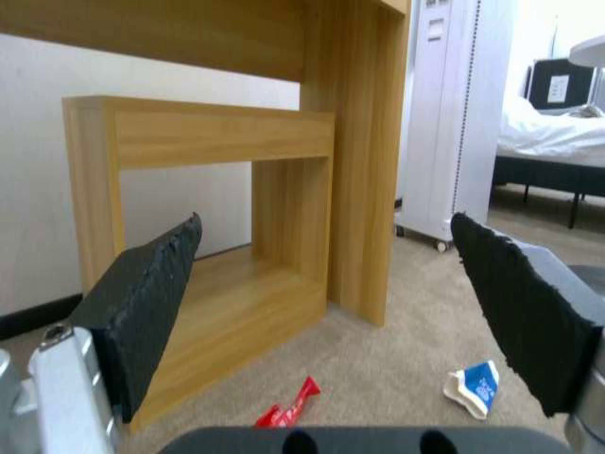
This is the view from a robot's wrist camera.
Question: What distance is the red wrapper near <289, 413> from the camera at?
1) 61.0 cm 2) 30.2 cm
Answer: 1

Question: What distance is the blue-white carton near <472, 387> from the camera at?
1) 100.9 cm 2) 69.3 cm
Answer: 2

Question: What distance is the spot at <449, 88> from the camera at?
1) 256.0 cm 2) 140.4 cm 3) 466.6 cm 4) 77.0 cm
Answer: 2

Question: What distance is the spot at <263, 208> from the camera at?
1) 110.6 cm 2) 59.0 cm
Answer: 1

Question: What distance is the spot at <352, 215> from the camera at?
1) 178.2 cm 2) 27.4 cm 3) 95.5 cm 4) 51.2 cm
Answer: 3

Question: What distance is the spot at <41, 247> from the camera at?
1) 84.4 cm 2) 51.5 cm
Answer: 1

